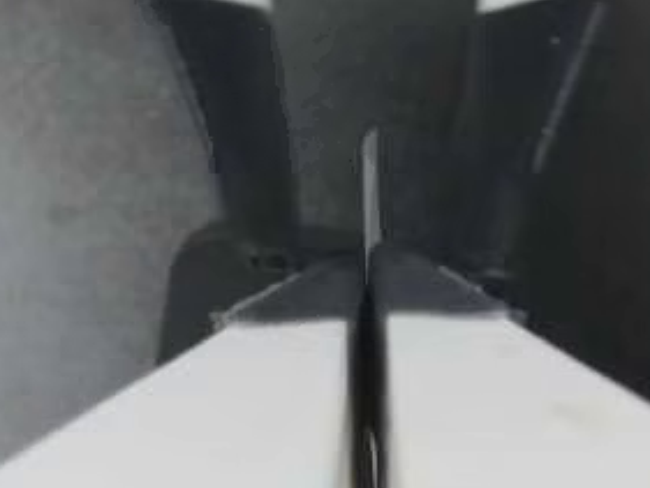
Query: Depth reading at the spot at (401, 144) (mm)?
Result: 393 millimeters.
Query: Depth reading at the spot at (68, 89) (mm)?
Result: 406 millimeters.
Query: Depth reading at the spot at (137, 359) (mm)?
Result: 382 millimeters.
